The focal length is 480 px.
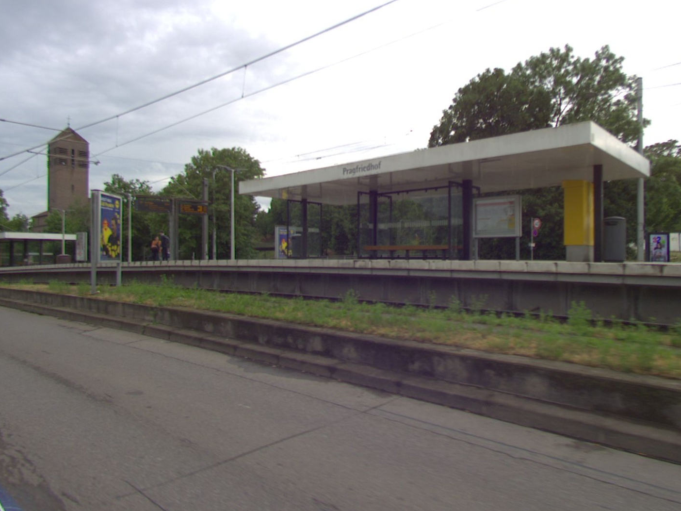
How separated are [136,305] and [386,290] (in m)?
6.07

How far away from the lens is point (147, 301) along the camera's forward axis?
34.5 ft

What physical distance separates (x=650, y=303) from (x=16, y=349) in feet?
36.2

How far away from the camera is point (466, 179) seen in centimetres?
1367

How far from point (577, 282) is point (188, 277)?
15.3 m

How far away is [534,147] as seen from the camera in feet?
32.0

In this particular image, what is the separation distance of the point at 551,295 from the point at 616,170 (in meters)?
4.59

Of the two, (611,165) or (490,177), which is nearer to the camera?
(611,165)

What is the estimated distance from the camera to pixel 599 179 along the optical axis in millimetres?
13366

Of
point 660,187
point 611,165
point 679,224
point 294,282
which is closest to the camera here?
point 611,165

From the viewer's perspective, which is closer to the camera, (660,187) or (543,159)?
(543,159)

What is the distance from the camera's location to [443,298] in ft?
38.6

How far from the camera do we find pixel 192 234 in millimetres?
55748

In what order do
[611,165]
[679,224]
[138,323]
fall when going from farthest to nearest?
[679,224] > [611,165] > [138,323]

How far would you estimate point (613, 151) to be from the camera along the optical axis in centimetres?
1005

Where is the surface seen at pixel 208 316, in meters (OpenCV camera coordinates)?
(-2.22, 1.00, 8.37)

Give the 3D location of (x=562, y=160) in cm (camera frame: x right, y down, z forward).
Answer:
(519, -216, 1096)

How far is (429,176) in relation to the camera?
13.3m

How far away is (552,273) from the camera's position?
932 cm

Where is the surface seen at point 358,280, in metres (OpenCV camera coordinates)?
(0.53, 0.69, 13.69)

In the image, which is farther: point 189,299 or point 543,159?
point 543,159

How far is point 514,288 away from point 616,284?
2.08 meters

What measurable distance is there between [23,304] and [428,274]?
1219cm
